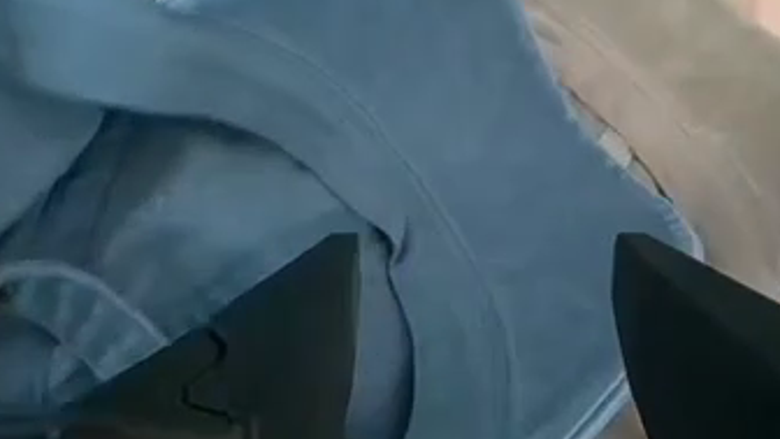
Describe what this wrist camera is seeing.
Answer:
A close view shows blue fabric with curved, stitched edges and some folds, filling most of the picture. Two dark gripper fingers reach in from the bottom left and bottom right. A tan or beige surface shows at the upper right.
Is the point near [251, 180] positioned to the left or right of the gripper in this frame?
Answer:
left
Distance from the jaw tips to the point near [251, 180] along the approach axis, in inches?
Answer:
4.3
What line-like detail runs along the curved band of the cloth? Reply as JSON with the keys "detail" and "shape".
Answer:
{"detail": "stitched seam", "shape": "curved"}
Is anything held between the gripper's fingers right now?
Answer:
No, the fingers look open and empty.
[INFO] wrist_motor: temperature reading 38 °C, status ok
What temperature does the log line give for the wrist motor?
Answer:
38 °C
